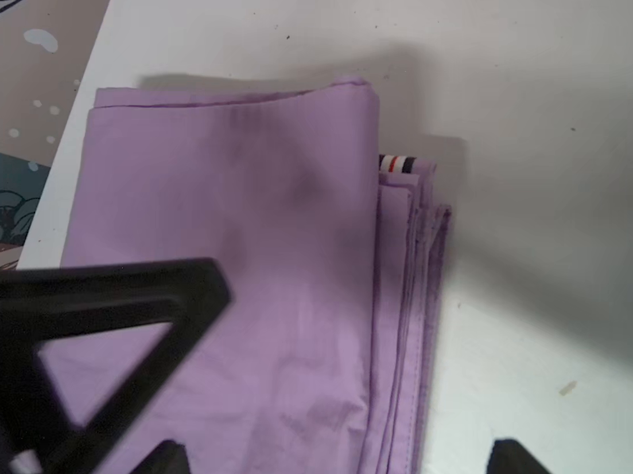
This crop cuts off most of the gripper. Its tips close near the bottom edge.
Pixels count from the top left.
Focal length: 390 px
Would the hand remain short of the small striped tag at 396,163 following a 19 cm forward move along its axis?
No.

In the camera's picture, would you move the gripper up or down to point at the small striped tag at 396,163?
Up.

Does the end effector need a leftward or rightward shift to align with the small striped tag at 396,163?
Right.

